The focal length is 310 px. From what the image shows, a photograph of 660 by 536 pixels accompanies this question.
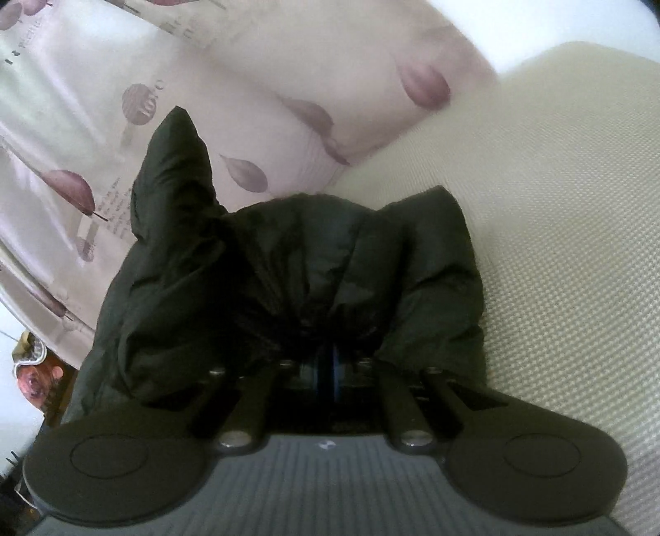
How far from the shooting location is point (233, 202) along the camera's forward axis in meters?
0.519

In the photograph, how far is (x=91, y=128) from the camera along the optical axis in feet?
1.227

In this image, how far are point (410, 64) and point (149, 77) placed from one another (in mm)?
397

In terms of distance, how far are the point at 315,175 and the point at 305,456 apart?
18.22 inches

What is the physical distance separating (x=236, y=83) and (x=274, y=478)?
0.475m

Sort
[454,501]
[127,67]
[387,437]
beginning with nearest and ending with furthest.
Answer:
[454,501]
[387,437]
[127,67]

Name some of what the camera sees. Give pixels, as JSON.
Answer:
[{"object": "jacket", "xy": [312, 267]}, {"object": "sofa seat", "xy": [569, 247]}]

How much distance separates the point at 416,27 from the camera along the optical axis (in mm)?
286

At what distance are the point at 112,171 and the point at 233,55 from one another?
294 mm

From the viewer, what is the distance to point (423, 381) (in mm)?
81

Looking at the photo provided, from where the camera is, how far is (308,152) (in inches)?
17.63

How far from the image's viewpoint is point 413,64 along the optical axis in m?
0.320

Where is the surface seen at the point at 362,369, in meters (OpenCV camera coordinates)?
(0.011, 0.030, 0.095)

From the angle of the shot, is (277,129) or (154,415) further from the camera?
(277,129)

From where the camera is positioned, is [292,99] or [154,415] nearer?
[154,415]

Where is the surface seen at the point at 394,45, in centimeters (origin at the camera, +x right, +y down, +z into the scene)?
(8.4, -29.0, 30.4)

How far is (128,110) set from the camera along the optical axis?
0.385 metres

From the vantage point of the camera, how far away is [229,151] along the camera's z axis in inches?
17.85
